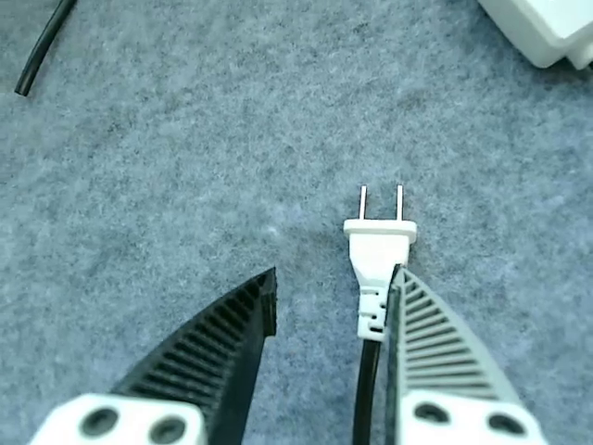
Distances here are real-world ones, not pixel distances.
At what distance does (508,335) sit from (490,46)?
101 millimetres

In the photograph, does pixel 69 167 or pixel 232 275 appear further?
pixel 69 167

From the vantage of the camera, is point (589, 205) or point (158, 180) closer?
point (589, 205)

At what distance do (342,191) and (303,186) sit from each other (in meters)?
0.01

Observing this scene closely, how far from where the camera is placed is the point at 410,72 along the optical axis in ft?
0.51

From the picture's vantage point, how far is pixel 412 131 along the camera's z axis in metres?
0.15

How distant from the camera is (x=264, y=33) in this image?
17.5cm

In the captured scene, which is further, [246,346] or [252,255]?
[252,255]

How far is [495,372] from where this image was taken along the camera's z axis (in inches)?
3.29

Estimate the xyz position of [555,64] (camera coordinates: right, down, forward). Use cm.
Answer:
(9.0, -5.5, 14.6)

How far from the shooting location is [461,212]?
0.465ft

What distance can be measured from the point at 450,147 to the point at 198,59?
11.0 cm

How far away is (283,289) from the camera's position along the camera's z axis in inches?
5.89

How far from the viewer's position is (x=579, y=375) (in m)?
0.12

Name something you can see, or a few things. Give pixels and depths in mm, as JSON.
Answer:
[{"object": "white two-prong plug", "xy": [379, 247], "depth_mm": 136}, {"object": "outlet block", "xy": [542, 27], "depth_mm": 132}]

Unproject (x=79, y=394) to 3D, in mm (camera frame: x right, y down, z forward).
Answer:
(-82, 65, 159)

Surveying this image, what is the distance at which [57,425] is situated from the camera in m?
0.07

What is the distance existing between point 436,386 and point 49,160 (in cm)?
18.2
